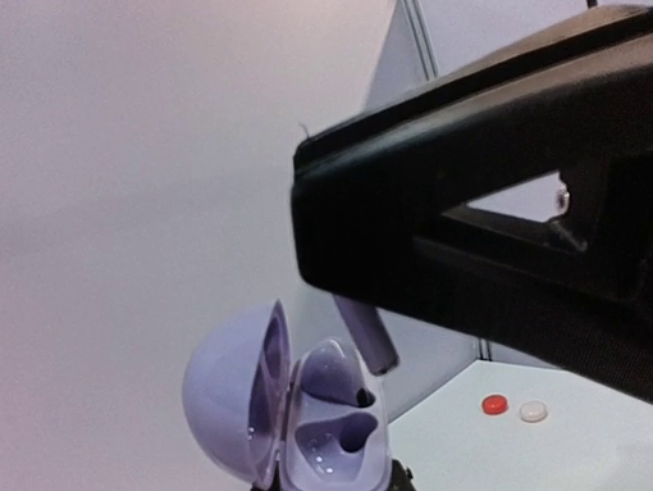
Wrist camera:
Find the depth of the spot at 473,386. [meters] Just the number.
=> 0.850
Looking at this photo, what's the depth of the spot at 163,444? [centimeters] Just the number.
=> 54.8
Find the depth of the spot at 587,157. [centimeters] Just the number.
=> 4.3
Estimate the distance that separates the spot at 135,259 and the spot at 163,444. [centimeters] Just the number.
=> 26.4
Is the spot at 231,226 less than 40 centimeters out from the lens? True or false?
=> False.
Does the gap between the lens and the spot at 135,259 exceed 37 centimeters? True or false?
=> True.
